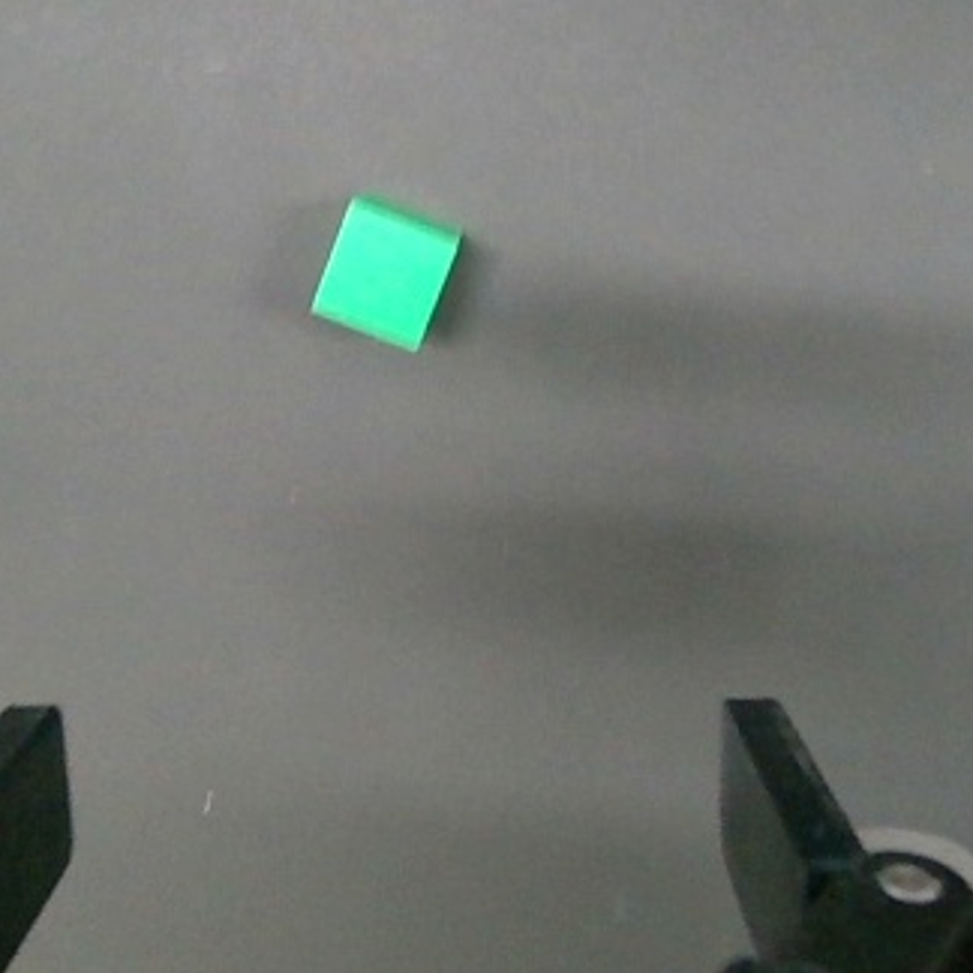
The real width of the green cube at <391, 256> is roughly 0.036 m.
